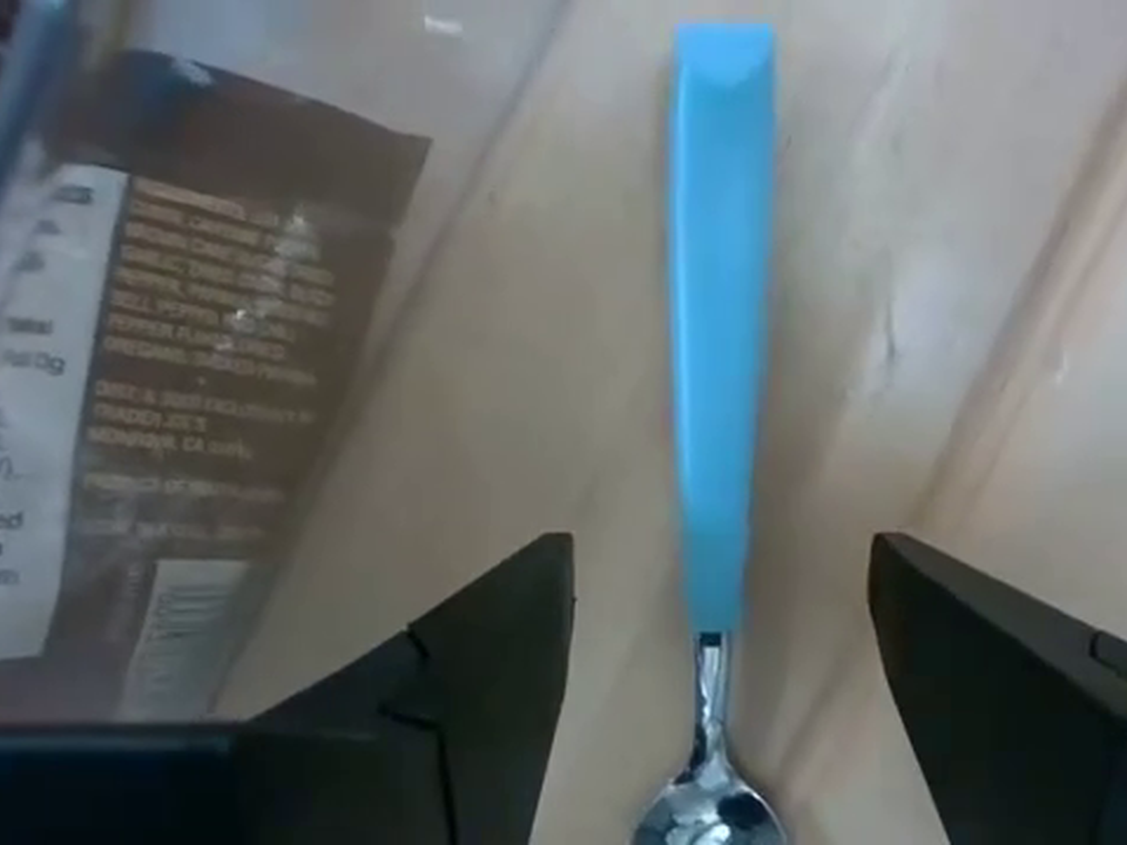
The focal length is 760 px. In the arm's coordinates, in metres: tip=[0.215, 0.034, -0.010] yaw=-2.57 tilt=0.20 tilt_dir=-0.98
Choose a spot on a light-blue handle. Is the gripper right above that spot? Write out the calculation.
Light-blue handle: pixel (721, 332)
Spot straight below the gripper: (727, 562)
Gap right in the image ≈ -0.001 m
Gap up in the image ≈ 0.033 m
Image right, in the arm's axes = (cos(yaw), sin(yaw)) = (cos(-2.57), sin(-2.57)) = (-0.841, -0.541)
Image up, in the arm's axes = (-sin(yaw), cos(yaw)) = (0.541, -0.841)
Move = gap right × image right + gap up × image up = -0.001 × (-0.841, -0.541) + 0.033 × (0.541, -0.841) = (0.019, -0.027) m
Target = tip + move = (0.215, 0.034) + (0.019, -0.027) = (0.234, 0.007) m
Length of the move = √(0.019² + (-0.027)²) = 0.033 m
Lined up (within 0.02 m)? 0.033 ≥ 0.02, so no
